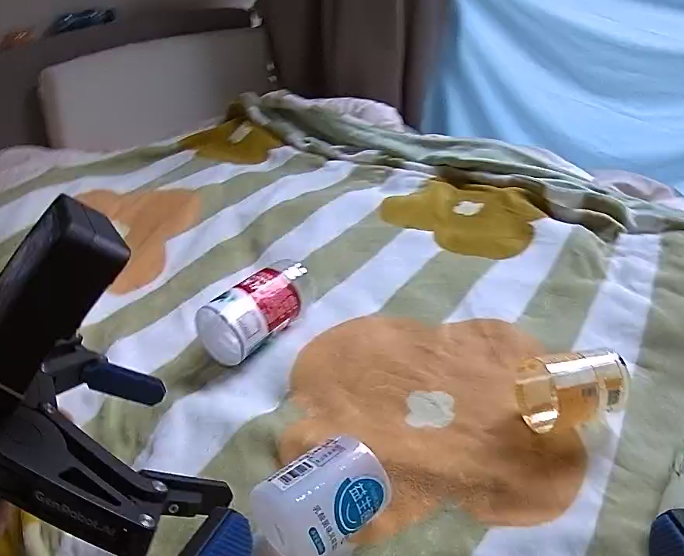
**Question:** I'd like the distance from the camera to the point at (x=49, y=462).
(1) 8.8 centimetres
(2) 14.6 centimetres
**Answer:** 2

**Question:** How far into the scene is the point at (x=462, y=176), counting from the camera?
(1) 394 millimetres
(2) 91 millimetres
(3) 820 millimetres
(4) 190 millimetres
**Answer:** 3

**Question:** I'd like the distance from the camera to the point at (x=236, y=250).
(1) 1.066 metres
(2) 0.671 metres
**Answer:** 2

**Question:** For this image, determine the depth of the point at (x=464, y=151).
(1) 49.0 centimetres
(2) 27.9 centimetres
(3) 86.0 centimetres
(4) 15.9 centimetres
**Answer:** 3

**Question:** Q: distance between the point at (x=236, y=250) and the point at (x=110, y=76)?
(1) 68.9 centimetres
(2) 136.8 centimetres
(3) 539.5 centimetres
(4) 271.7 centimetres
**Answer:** 1

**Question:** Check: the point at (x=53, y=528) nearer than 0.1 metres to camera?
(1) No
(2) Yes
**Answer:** 1

